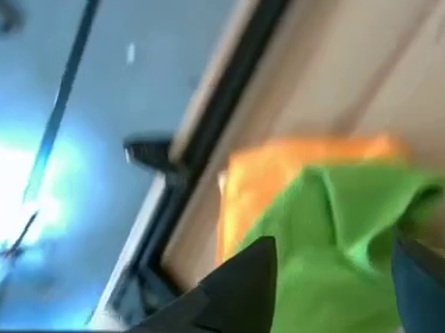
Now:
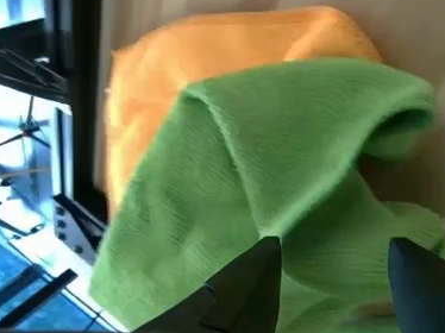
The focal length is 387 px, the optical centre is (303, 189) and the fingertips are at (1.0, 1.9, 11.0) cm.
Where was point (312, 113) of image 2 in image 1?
[379, 186]
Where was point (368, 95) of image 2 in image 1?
[410, 178]
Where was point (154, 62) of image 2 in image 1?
[270, 157]
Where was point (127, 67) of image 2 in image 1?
[248, 160]
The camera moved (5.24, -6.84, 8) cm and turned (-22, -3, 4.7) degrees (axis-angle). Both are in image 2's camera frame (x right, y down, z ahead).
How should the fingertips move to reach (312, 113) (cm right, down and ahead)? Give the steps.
Same point in image 1: (379, 186)
Lens distortion: small
Corrected for the turn = (379, 186) rotated by (22, 3, -4.7) degrees = (401, 20)
Shift in y = 20 - 113 = -93 px
Pixels from centre = 20 - 189 = -169 px
Depth = (focal length · move down - pixels from centre · move ahead) / shift = (387 · (-6.84) - (-169) · 8) / (-93) = (-2647.08 - (-1352)) / (-93) = -1295.08 / (-93) = 13.9 cm
Right of the camera = (x - centre x) · depth / focal length = (312 - 303) · 13.9 / 387 = 0.3 cm
Down from the camera = (y - centre y) · depth / focal length = (113 - 189) · 13.9 / 387 = -2.7 cm
From the fingertips = (right, down, depth) - fingertips = (0.3, -2.7, 13.9) - (1.0, 1.9, 11.0) = (-0.7, -4.6, 2.9) cm
Between the fingers? no
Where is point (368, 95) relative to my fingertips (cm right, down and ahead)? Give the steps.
Same point in image 1: (410, 178)
Lens distortion: small
Corrected for the turn = (410, 178) rotated by (22, 3, -4.7) degrees = (436, 7)
Shift in y = 7 - 95 = -88 px
Pixels from centre = 7 - 189 = -182 px
Depth = (focal length · move down - pixels from centre · move ahead) / shift = (387 · (-6.84) - (-182) · 8) / (-88) = (-2647.08 - (-1456)) / (-88) = -1191.08 / (-88) = 13.5 cm
Right of the camera = (x - centre x) · depth / focal length = (368 - 303) · 13.5 / 387 = 2.3 cm
Down from the camera = (y - centre y) · depth / focal length = (95 - 189) · 13.5 / 387 = -3.3 cm
From the fingertips = (right, down, depth) - fingertips = (2.3, -3.3, 13.5) - (1.0, 1.9, 11.0) = (1.3, -5.2, 2.5) cm
Between the fingers? no
